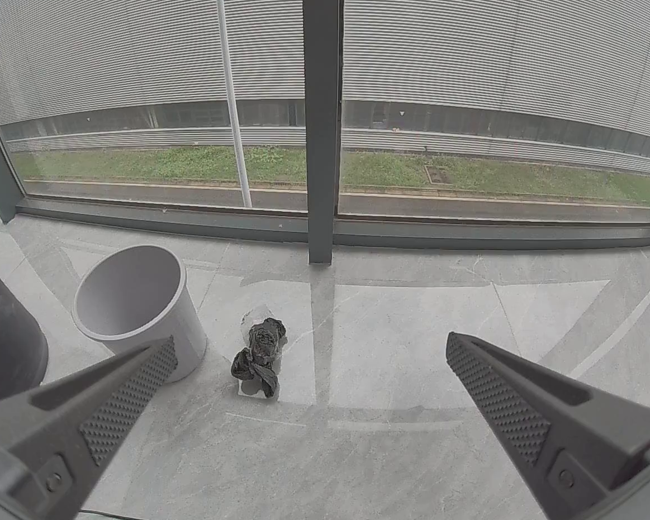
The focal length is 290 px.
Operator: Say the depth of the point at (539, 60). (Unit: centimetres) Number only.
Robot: 52
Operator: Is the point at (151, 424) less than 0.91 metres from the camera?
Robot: yes
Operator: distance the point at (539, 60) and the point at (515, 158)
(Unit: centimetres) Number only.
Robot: 28
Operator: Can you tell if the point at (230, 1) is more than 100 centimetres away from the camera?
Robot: no
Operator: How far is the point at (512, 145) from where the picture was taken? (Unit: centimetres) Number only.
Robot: 70
